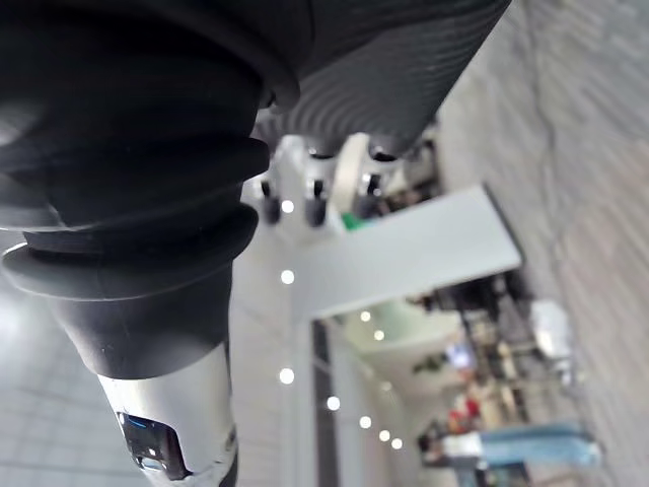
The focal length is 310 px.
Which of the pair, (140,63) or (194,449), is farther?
(194,449)

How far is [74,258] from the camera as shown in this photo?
0.047 meters

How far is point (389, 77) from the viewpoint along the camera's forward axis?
6.2 centimetres

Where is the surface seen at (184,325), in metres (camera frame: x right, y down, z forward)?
(-0.026, 0.014, 0.060)

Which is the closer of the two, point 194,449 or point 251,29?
point 251,29

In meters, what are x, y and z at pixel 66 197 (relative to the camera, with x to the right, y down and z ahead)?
(-0.031, -0.007, 0.038)

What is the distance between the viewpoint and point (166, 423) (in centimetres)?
6.8

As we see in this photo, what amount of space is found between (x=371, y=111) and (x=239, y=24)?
39mm

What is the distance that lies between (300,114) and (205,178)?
37 millimetres

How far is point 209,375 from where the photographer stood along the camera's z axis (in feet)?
0.228

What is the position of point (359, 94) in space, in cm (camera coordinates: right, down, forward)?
(0.9, -3.5, 6.6)

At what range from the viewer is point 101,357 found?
0.194 ft

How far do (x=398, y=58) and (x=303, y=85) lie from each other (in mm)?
19

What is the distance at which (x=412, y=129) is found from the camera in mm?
80

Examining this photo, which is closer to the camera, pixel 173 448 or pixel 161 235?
pixel 161 235

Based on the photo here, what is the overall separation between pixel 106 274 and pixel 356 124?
0.062 metres

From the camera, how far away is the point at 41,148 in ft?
0.117

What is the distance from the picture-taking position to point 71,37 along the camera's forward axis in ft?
0.102

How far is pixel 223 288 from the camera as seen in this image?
0.064 m

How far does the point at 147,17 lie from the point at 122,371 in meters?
0.060
